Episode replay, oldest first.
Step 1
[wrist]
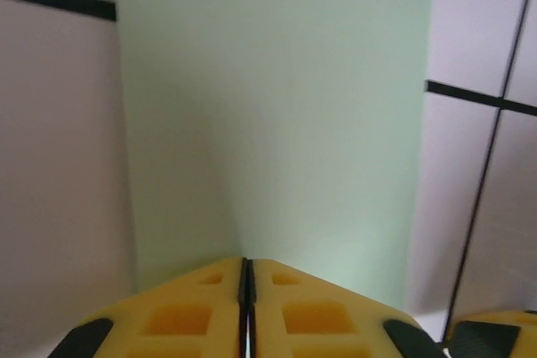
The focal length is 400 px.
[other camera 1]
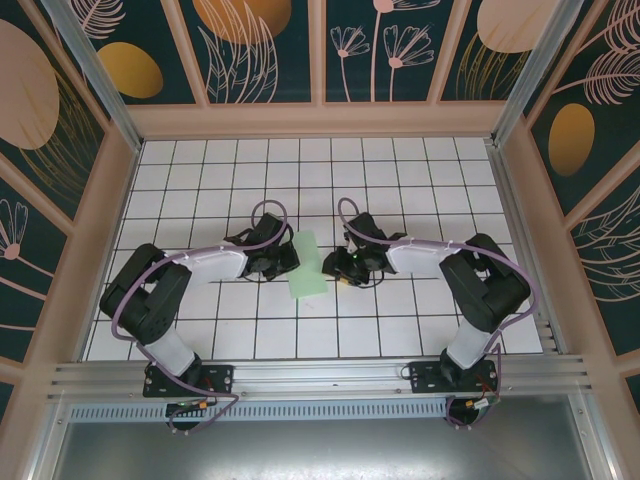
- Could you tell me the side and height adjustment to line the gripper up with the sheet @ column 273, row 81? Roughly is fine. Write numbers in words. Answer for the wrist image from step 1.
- six millimetres to the right; thirty-nine millimetres up
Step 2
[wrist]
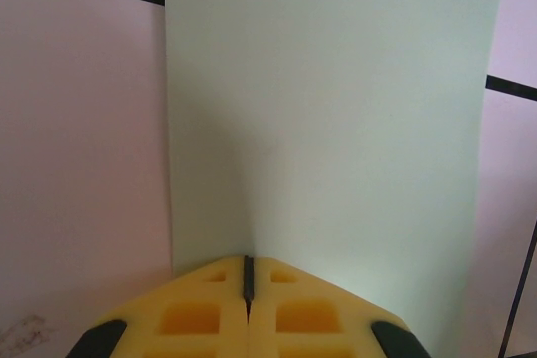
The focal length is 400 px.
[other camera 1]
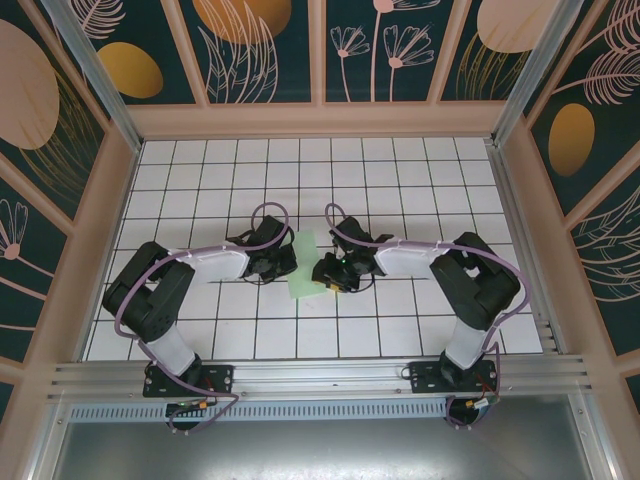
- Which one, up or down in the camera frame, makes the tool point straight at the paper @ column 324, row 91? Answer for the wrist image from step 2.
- up
